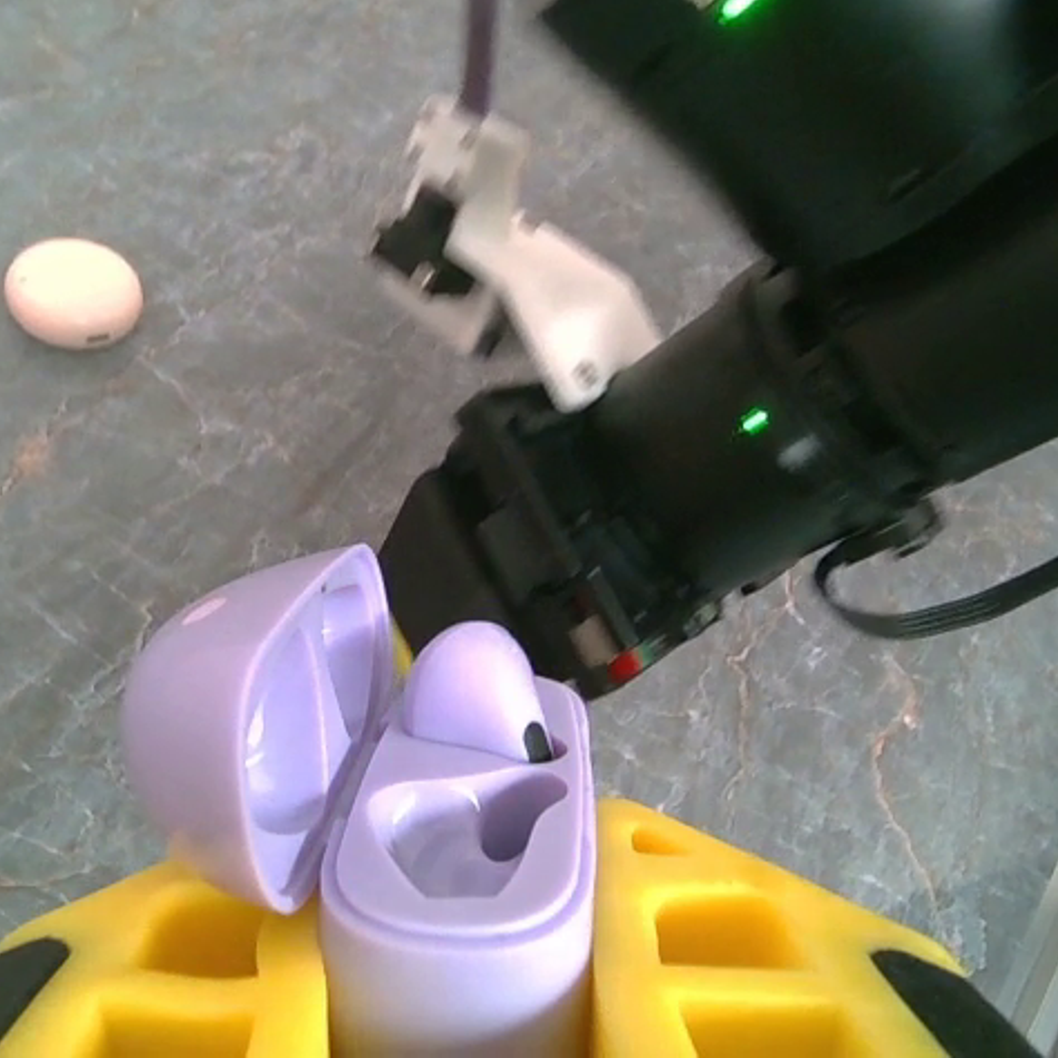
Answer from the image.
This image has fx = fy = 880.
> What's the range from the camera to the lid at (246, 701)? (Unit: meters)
0.060 m.
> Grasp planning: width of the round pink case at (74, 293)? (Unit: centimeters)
4.9 cm, roughly.
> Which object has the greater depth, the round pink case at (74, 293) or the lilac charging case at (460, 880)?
The round pink case is more distant.
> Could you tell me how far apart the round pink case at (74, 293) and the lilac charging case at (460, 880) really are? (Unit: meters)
About 0.320 m.
